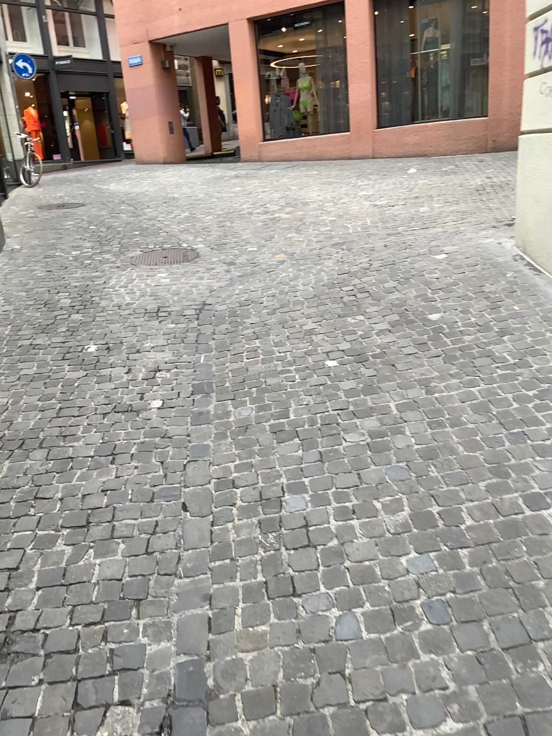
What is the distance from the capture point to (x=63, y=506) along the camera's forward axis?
255 centimetres

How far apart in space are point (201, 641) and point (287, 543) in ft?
1.58

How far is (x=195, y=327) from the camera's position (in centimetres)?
438

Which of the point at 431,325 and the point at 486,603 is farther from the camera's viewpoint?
the point at 431,325

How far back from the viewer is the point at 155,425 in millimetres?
3135

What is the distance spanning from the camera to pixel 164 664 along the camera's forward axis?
1.81 m

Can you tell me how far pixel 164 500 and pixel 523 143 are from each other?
3.54m

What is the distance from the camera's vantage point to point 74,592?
210 cm

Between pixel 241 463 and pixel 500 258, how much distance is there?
299 cm

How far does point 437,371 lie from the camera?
3240 millimetres

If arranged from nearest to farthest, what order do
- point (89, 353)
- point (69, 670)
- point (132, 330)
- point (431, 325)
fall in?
point (69, 670) → point (431, 325) → point (89, 353) → point (132, 330)

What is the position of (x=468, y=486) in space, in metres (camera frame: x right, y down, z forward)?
(0.75, 0.49, 2.37)

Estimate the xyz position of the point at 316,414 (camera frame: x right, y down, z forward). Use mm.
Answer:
(206, 268, 3037)

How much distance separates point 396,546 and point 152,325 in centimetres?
286

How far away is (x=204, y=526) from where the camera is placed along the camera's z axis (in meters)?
2.37

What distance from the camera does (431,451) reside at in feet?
8.55

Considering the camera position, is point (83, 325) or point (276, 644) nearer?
point (276, 644)

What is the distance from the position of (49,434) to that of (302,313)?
196 cm

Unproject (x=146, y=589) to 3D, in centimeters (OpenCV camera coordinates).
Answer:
(-44, 78, 209)

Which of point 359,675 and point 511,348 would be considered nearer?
point 359,675

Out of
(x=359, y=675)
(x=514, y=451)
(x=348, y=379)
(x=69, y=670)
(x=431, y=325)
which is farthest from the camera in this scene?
(x=431, y=325)

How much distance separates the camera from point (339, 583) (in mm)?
2008

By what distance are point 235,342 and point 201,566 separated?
2070mm
